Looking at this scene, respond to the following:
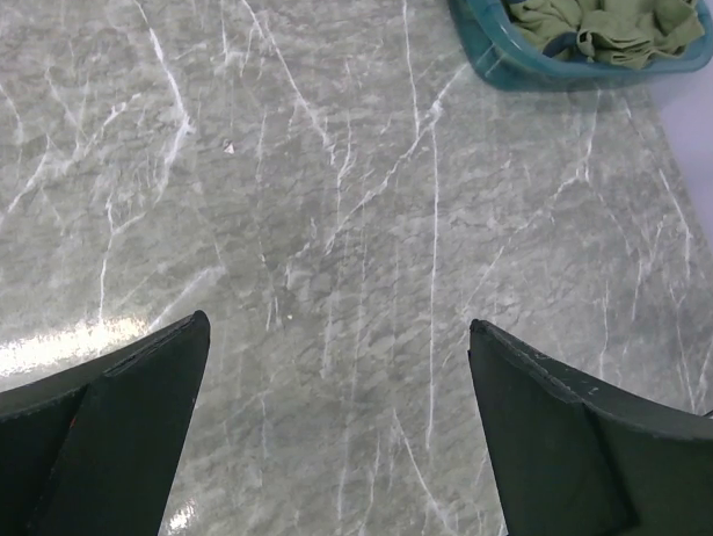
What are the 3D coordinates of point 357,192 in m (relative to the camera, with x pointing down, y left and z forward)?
(-0.074, -0.001, 0.443)

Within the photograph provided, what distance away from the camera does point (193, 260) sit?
37.5cm

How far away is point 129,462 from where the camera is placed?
98 millimetres

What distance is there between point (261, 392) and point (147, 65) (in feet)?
0.984

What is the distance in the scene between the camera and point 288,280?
400mm

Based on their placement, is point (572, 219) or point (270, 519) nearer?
point (270, 519)

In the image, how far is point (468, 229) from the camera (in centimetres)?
48.1

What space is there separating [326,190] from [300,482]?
0.257 meters

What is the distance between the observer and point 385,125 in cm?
47.1

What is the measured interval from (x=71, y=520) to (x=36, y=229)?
1.086 feet

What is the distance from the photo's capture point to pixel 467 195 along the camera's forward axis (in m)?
0.490

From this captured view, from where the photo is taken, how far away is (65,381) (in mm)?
90

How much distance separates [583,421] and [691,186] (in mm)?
722

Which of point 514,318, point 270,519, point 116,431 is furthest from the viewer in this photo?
point 514,318

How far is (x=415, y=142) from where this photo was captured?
48.0 centimetres

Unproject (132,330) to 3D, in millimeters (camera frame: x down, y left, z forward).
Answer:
(48, 173, 348)

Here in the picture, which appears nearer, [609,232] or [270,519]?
[270,519]

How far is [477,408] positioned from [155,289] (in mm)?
312

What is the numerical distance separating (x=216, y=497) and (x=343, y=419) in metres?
0.117

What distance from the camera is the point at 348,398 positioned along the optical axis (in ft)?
1.300

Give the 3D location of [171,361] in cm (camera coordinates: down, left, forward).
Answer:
(2.5, 4.9, 11.9)

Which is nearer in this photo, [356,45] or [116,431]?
[116,431]

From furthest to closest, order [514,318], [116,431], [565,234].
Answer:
[565,234]
[514,318]
[116,431]
